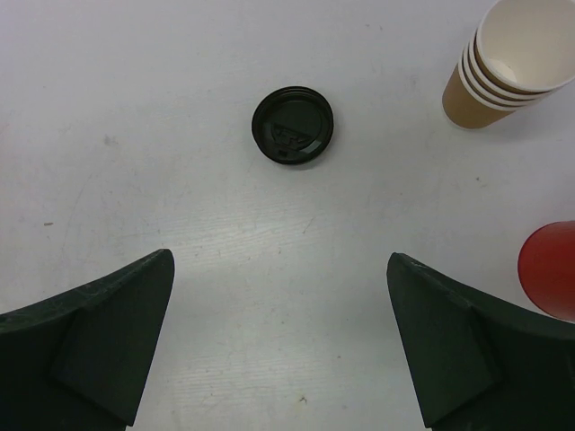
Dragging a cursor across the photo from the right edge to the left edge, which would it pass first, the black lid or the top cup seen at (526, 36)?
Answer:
The top cup.
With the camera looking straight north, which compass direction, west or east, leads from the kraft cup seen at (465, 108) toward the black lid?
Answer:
West.
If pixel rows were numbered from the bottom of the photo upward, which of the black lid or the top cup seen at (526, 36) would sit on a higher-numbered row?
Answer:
The top cup.
